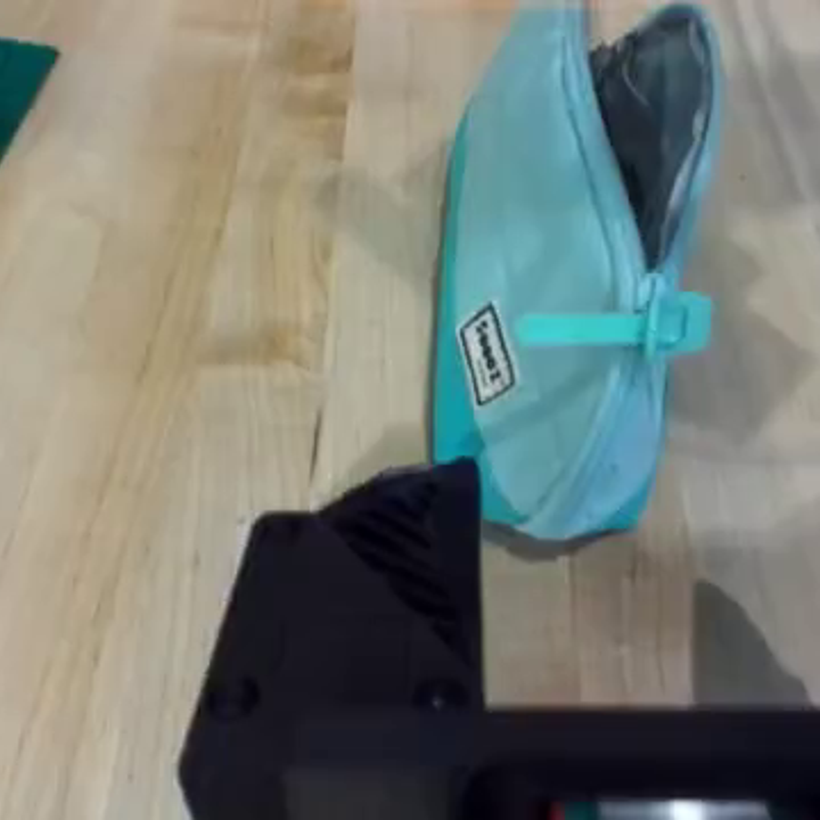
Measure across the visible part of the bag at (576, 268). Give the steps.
Real size: about 16.4 cm
Endpoints: (561, 539), (588, 53)
Size in the image = sqrt((588 - 561)^2 + (539 - 53)^2) = 487 px
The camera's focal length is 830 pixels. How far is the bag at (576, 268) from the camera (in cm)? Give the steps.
Distance = focal length * real size / size in the image = 830 * 16.4 / 487 = 28.0 cm
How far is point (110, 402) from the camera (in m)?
0.30
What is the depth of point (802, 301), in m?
0.38
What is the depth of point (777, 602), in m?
0.29
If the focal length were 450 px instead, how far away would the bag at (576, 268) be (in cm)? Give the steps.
Distance = focal length * real size / size in the image = 450 * 16.4 / 487 = 15.2 cm
